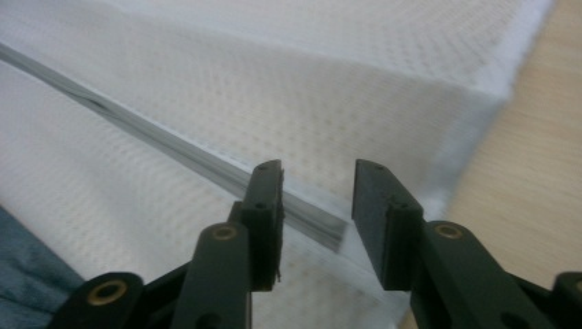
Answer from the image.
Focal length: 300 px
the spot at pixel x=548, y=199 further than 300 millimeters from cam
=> no
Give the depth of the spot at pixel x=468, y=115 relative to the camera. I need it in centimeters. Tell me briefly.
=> The depth of the spot at pixel x=468, y=115 is 14.2 centimeters.
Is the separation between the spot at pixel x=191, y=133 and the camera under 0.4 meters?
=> yes
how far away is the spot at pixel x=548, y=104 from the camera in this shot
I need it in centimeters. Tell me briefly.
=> The spot at pixel x=548, y=104 sits 12.9 centimeters from the camera.
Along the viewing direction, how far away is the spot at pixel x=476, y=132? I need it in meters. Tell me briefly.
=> The z-distance from the camera to the spot at pixel x=476, y=132 is 0.137 meters.
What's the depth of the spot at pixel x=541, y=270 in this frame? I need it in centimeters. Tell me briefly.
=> Along the camera's viewing axis, the spot at pixel x=541, y=270 is 11.6 centimeters out.
